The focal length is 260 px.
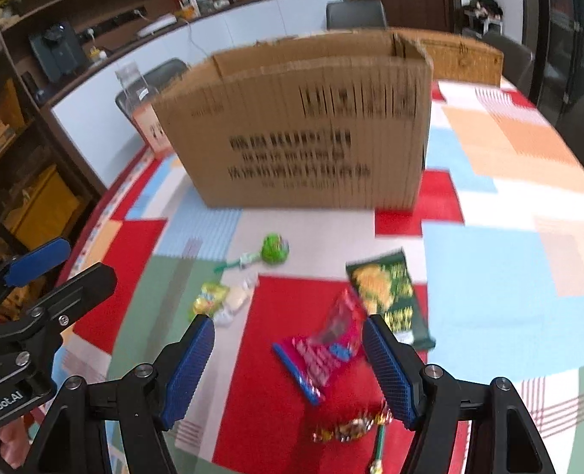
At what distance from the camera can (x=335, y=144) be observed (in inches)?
7.87

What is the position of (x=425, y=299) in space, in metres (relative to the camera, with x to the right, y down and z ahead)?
(0.111, 0.051, 0.194)

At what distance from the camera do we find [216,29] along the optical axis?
1.40 meters

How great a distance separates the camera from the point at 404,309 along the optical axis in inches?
7.22

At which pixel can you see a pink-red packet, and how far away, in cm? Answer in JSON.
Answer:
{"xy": [323, 352], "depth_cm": 16.4}

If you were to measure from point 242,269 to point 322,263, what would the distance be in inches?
3.03

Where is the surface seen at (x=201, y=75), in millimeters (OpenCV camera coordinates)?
(-106, -195, 259)

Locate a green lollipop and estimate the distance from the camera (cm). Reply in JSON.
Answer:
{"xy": [274, 248], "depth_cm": 23.2}

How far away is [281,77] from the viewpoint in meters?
0.16

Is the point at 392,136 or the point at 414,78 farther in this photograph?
the point at 392,136

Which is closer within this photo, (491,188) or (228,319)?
(228,319)

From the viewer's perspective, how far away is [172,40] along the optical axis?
1054 millimetres

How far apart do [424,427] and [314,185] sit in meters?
0.22

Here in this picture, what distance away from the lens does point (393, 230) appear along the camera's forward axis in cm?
24.2

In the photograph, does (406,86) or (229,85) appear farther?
(229,85)

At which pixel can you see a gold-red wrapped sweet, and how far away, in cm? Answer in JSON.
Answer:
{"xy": [349, 427], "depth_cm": 13.4}

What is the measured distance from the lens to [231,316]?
221 millimetres

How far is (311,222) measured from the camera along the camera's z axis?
268mm

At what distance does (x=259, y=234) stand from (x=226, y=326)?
0.328 feet

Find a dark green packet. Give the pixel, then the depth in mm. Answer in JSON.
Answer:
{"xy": [389, 294], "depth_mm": 194}

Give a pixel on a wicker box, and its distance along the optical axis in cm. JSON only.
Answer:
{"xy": [460, 59], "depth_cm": 38.3}

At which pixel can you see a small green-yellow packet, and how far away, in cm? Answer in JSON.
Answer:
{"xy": [210, 296], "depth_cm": 22.5}

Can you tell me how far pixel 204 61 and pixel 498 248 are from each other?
0.39m
